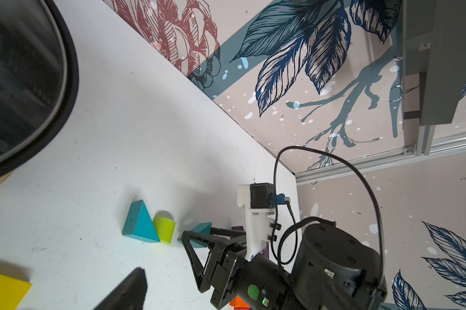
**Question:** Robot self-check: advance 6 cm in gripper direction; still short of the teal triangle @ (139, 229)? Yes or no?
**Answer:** Yes.

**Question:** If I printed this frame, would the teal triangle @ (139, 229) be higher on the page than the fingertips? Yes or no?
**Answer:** Yes.

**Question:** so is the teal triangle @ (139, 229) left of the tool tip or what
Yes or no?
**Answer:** Yes.

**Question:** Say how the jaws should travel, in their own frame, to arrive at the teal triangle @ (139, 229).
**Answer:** Left 10.5 cm; down 8.0 cm; forward 11.3 cm.

